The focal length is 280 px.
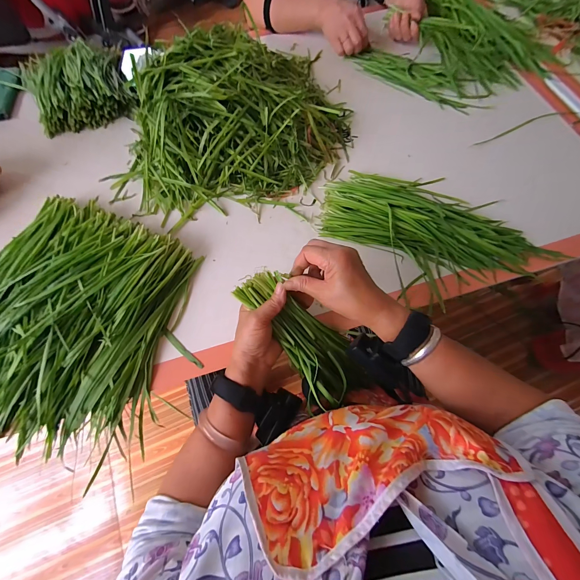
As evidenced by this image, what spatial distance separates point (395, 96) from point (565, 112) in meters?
0.34

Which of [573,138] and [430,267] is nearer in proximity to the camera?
[430,267]

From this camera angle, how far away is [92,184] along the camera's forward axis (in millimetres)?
524

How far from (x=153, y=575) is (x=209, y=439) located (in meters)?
0.11

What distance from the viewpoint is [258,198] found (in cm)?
49.7

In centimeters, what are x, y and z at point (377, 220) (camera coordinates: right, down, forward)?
(14.1, -11.2, 44.8)

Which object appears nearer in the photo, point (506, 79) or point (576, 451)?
point (576, 451)

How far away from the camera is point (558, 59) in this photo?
630mm

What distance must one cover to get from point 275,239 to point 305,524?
374 millimetres

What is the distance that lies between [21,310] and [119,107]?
457mm

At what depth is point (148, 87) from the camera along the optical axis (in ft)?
1.56

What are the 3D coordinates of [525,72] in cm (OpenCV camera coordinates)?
(51.8, -47.9, 61.0)

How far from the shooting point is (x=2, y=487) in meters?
0.93

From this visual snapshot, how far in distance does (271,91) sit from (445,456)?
0.57 m

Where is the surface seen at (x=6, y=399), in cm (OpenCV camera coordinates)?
(-37.3, 14.4, 36.5)

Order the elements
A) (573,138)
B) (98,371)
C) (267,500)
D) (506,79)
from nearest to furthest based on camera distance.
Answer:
(267,500) < (98,371) < (573,138) < (506,79)

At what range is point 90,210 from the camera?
456 mm

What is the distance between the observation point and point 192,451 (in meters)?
0.31

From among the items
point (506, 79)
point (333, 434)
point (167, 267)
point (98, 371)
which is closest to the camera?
point (333, 434)

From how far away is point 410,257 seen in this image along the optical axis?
0.45 m

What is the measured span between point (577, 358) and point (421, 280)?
95.4cm

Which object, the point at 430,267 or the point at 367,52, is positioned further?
the point at 367,52

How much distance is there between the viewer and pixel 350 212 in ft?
1.50
